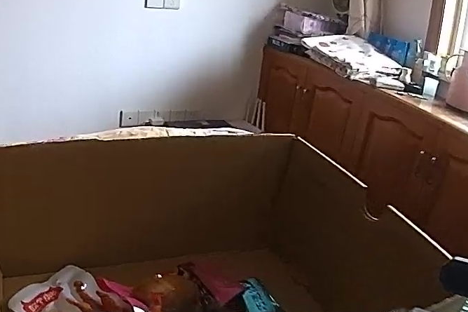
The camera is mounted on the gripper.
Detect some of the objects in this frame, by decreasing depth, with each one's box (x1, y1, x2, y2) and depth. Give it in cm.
1. wooden cabinet: [259, 49, 310, 133]; 199.5 cm
2. wooden cabinet: [347, 89, 437, 220]; 143.0 cm

